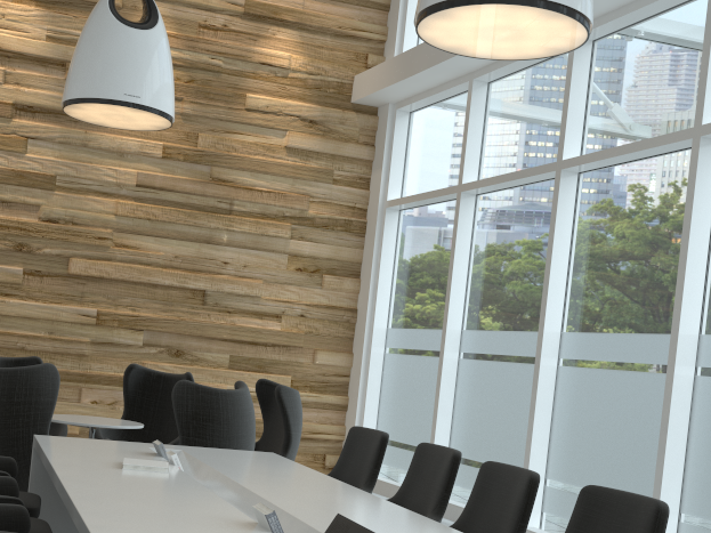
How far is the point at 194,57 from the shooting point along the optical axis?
11112 millimetres

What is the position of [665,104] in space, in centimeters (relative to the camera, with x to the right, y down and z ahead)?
(226, -117, 780)

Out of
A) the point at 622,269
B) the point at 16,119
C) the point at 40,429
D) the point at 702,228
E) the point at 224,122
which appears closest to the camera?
the point at 40,429

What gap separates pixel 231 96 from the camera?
442 inches

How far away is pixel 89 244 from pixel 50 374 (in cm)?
437

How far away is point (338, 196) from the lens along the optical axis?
1157cm

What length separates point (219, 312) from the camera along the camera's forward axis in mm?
11053

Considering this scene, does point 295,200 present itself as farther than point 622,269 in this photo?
Yes

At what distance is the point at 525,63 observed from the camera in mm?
9517

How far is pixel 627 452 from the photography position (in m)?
7.55

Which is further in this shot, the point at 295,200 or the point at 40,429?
the point at 295,200

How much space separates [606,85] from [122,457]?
17.1 ft

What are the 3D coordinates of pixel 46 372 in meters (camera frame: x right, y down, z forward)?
(-2.00, 0.68, 6.40)

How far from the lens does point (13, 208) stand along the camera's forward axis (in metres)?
10.4

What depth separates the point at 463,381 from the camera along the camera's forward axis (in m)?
9.80

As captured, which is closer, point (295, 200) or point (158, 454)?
point (158, 454)

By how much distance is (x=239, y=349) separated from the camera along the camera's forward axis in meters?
11.1

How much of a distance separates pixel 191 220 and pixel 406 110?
106 inches

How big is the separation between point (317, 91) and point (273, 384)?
4.24m

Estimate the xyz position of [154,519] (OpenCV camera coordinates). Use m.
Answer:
(-0.70, 0.88, 3.42)

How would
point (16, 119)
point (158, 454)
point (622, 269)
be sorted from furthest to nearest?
1. point (16, 119)
2. point (622, 269)
3. point (158, 454)

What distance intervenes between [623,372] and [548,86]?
9.32 ft

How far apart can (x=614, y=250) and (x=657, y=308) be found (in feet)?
2.39
